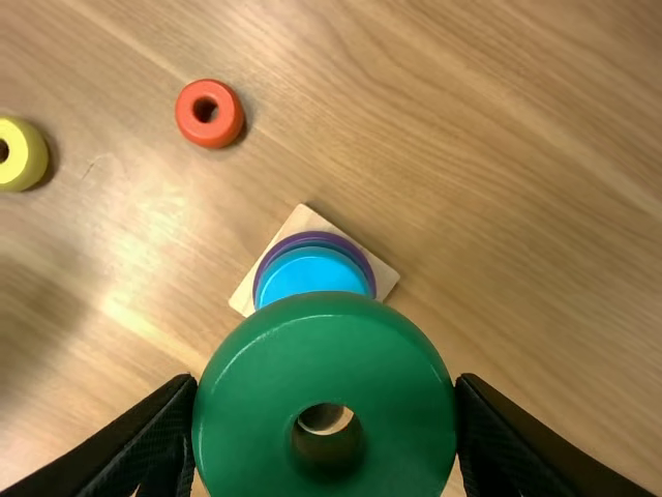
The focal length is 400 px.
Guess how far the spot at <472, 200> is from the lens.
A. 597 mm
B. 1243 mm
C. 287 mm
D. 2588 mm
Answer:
C. 287 mm
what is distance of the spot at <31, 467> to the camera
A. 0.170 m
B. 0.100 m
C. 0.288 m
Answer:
C. 0.288 m
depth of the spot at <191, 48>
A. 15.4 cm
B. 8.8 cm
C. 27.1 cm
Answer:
C. 27.1 cm
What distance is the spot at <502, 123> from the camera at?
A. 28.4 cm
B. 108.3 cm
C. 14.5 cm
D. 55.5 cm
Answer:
A. 28.4 cm
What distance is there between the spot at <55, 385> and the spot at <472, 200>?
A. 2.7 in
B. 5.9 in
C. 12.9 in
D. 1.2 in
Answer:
C. 12.9 in
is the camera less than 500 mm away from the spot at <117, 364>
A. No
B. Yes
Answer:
B. Yes
